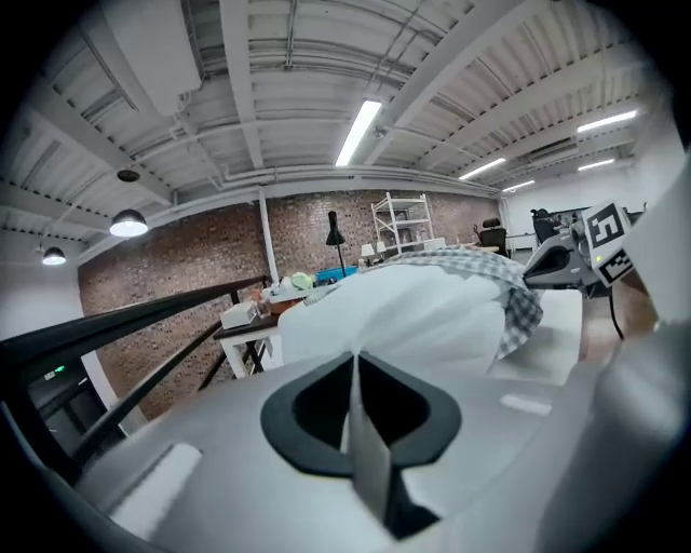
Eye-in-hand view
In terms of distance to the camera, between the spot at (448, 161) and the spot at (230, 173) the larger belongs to the spot at (448, 161).
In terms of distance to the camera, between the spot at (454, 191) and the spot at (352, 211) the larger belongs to the spot at (454, 191).
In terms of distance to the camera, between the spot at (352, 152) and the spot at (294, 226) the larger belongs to the spot at (294, 226).
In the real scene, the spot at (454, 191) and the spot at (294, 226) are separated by 459 cm, point to point.
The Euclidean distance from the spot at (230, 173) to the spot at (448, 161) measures 489 cm.
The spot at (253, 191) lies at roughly 249 cm from the camera.
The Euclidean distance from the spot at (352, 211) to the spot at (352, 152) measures 133 cm.
